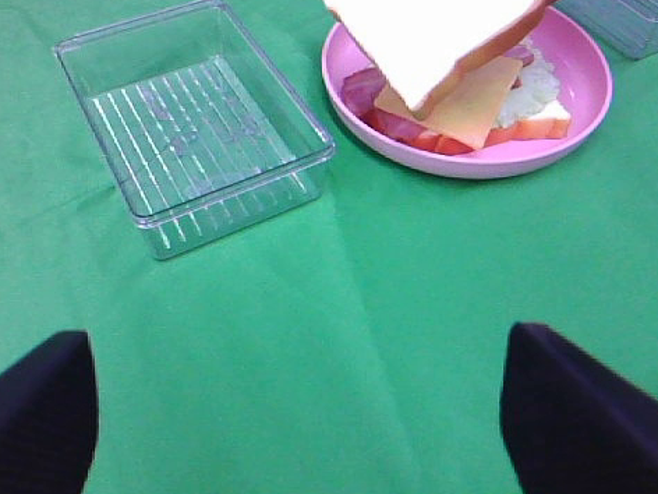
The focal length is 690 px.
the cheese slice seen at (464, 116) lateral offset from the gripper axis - Right 12.2 cm
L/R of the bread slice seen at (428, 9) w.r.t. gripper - Right
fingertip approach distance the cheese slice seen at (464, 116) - 36.6 cm
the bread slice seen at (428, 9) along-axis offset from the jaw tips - 31.0 cm
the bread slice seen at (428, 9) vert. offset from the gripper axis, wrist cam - Up 3.1 cm
